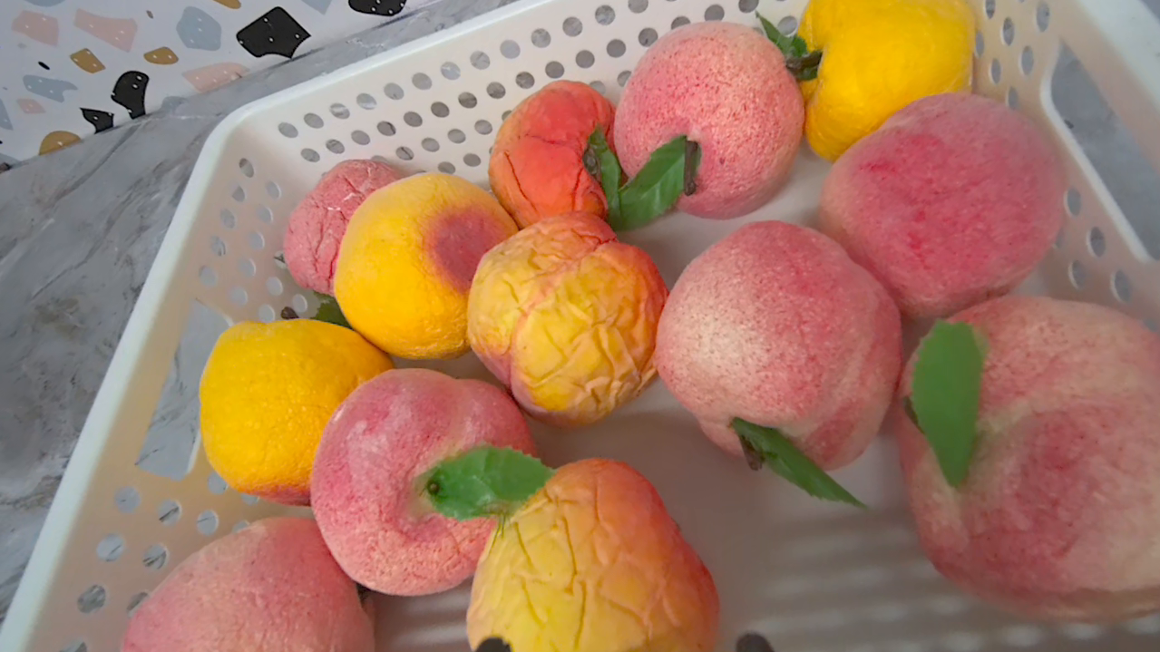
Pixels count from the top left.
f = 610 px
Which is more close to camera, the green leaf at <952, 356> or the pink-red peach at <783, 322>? The green leaf
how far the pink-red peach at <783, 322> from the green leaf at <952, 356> 0.04m
